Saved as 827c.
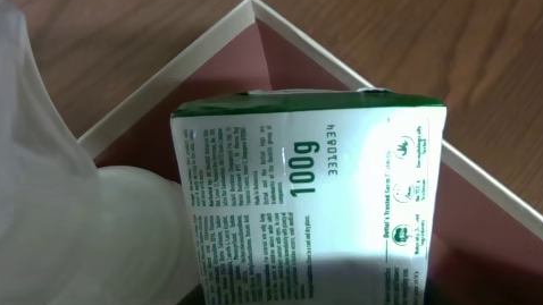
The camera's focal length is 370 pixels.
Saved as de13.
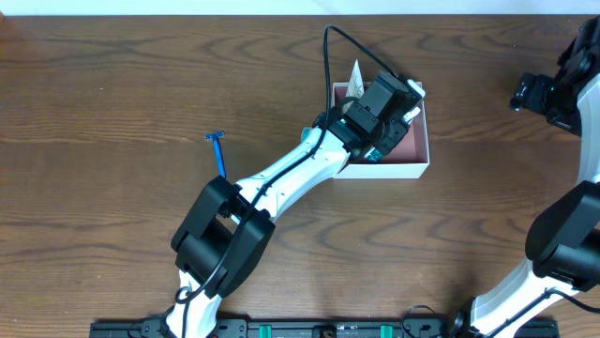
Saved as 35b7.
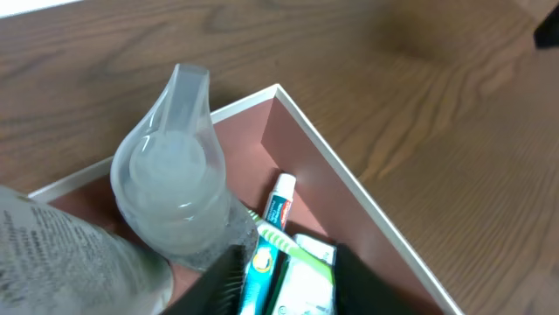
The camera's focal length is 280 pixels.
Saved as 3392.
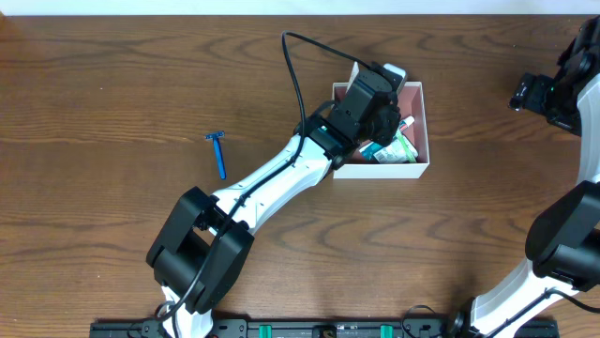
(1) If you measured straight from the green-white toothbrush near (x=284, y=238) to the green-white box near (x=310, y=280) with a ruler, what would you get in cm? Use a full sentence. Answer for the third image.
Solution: The direct distance between the green-white toothbrush near (x=284, y=238) and the green-white box near (x=310, y=280) works out to 3.6 cm.
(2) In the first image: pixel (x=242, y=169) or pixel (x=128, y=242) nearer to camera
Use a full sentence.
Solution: Weighing pixel (x=242, y=169) against pixel (x=128, y=242) for camera distance, the nearer is pixel (x=242, y=169).
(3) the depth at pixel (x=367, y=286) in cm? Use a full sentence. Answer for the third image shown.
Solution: From where the picture was taken, pixel (x=367, y=286) is about 7.0 cm away.
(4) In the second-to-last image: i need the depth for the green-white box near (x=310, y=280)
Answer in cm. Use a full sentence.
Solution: The distance between the lens and the green-white box near (x=310, y=280) is 20.9 cm.
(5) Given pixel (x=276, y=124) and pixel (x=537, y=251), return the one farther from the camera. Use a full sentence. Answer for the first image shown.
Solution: Given pixel (x=276, y=124) and pixel (x=537, y=251), the farther one from the lens is pixel (x=537, y=251).
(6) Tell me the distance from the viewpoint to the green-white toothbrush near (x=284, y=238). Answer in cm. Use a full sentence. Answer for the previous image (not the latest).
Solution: Relative to the camera, the green-white toothbrush near (x=284, y=238) sits at a depth of 21.8 cm.
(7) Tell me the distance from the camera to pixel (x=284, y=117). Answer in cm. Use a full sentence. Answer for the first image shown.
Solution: The camera's distance to pixel (x=284, y=117) comes out to 6.7 cm.
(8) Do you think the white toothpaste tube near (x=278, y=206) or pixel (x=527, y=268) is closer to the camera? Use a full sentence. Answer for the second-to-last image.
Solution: The nearer to the camera, of the white toothpaste tube near (x=278, y=206) and pixel (x=527, y=268), is the white toothpaste tube near (x=278, y=206).
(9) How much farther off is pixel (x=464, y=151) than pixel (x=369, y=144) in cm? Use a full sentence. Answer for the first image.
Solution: The depth gap between pixel (x=369, y=144) and the farther pixel (x=464, y=151) is 15.4 cm.
